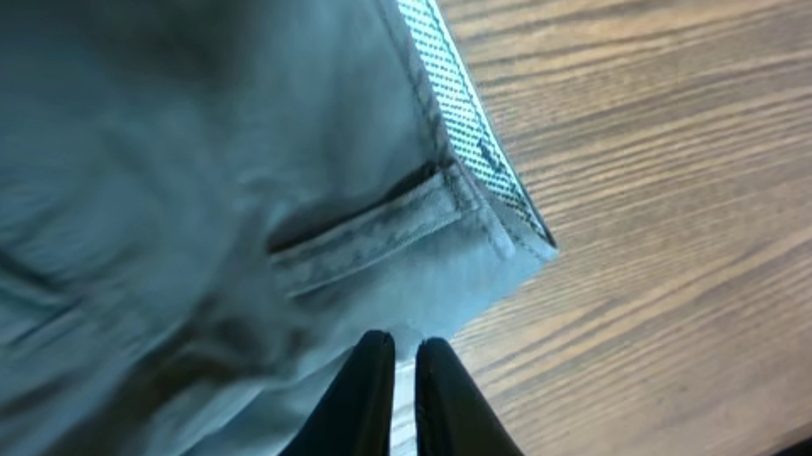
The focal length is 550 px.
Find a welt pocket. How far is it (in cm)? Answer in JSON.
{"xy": [363, 239], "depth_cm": 13.9}
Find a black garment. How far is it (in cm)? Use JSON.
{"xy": [175, 199], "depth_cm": 12.9}
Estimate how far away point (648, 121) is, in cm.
18.8
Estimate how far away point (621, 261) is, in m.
0.219
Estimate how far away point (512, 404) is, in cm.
24.3
